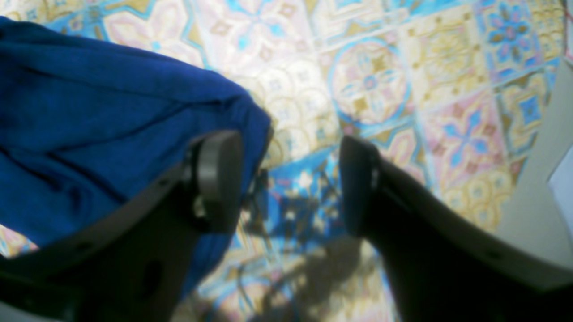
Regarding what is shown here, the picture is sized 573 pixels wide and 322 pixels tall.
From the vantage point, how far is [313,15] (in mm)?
226

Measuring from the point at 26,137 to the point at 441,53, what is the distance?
1.225ft

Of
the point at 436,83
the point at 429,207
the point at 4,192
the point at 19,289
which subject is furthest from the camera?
the point at 436,83

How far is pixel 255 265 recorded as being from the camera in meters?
0.23

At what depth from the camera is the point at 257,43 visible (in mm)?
217

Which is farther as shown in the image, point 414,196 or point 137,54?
point 137,54

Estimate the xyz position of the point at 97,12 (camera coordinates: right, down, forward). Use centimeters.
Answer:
(-15.0, -11.9, 19.3)

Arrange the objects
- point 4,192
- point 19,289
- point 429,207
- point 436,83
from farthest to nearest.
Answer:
point 436,83 → point 4,192 → point 429,207 → point 19,289

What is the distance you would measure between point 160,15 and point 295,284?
266mm

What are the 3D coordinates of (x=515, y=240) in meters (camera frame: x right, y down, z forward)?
(0.267, 0.093, 0.284)

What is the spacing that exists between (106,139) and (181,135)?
0.06 metres

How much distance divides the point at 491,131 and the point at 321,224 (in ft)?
0.70

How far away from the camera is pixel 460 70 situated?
10.06 inches

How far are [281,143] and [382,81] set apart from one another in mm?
117

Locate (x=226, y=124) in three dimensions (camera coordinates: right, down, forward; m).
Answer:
(-0.051, -0.031, 0.208)

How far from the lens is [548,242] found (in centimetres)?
29.5

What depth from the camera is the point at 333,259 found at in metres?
0.24

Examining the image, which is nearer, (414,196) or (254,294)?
(414,196)

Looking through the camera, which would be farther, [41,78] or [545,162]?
[545,162]

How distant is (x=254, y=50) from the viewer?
21.7 centimetres

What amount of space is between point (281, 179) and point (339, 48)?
0.444 feet

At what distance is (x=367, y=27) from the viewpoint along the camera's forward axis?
0.772 feet

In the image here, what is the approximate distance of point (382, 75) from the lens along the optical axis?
0.24 meters
